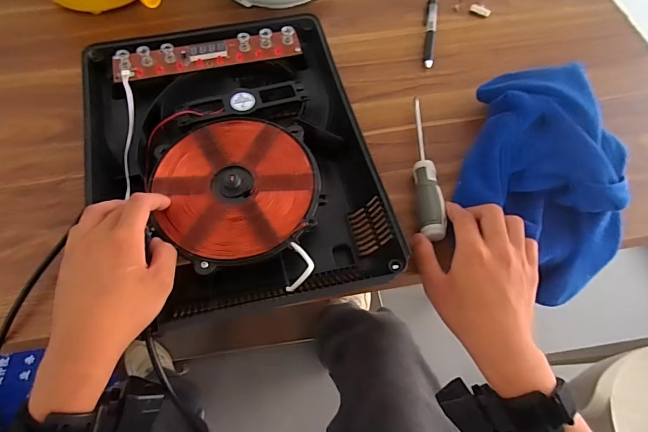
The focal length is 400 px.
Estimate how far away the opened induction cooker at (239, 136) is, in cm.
41.0
